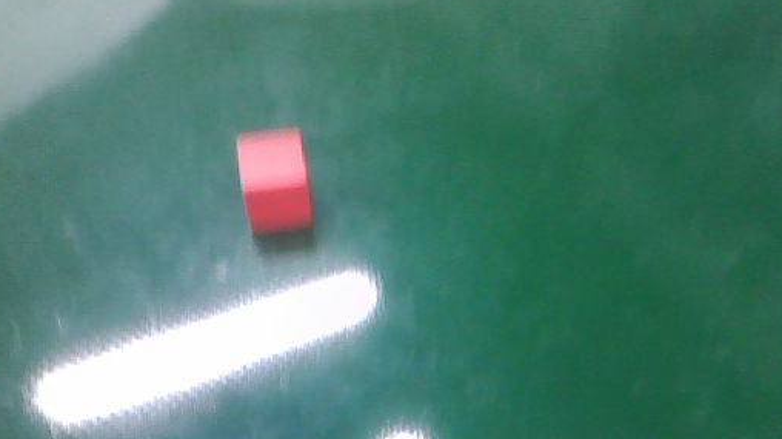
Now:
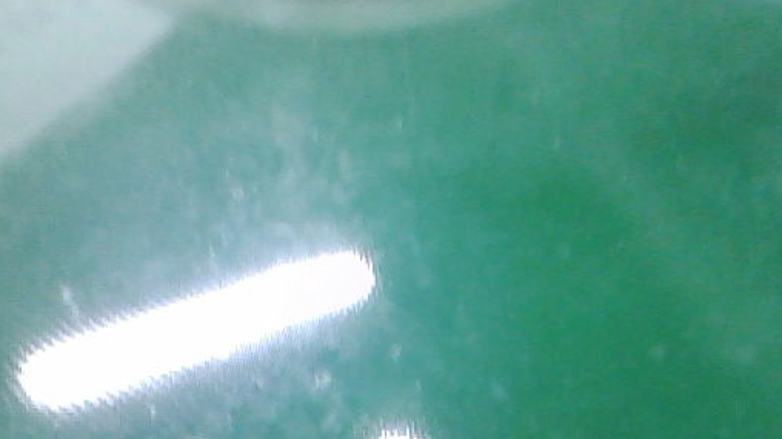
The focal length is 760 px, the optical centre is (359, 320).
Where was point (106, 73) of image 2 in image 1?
[104, 47]
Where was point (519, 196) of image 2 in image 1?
[503, 135]
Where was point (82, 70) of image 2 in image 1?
[80, 45]
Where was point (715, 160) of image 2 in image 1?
[687, 96]
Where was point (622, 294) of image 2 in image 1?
[606, 214]
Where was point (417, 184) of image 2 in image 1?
[405, 129]
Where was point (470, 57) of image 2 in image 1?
[450, 19]
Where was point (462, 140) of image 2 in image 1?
[446, 90]
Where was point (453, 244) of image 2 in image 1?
[442, 179]
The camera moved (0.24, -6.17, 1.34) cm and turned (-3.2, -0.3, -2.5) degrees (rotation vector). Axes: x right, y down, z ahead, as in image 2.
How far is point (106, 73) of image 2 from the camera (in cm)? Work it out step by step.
Match in image 1: (104, 47)
Lens distortion: small
Corrected for the turn = (104, 47) rotated by (3.2, 0.3, 2.5) degrees = (116, -13)
Parallax in y = -13 - 73 = -86 px
Pixels from centre = -13 - 320 = -333 px
Depth = (focal length × move down - pixels from centre × move ahead) / parallax = (760 × (-6.17) - (-333) × 1.34) / (-86) = (-4689.2 - (-446.22)) / (-86) = -4242.98 / (-86) = 49.3 cm
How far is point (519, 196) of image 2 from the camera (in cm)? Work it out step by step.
Match in image 1: (503, 135)
Lens distortion: small
Corrected for the turn = (503, 135) rotated by (3.2, 0.3, 2.5) degrees = (518, 96)
Parallax in y = 96 - 196 = -100 px
Pixels from centre = 96 - 320 = -224 px
Depth = (focal length × move down - pixels from centre × move ahead) / parallax = (760 × (-6.17) - (-224) × 1.34) / (-100) = (-4689.2 - (-300.16)) / (-100) = -4389.04 / (-100) = 43.9 cm
